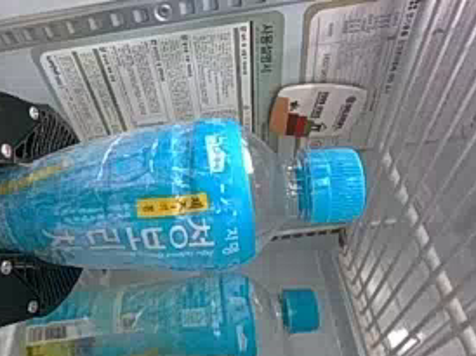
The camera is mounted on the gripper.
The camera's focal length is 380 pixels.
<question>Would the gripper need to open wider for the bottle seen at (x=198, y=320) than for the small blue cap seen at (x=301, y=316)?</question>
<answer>yes</answer>
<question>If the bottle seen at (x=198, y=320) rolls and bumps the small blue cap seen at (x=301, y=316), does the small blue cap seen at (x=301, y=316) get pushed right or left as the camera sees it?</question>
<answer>right</answer>
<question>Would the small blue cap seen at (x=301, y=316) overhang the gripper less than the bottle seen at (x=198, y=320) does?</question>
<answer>yes</answer>
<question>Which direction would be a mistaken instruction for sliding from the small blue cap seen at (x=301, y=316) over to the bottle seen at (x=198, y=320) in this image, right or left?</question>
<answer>right</answer>
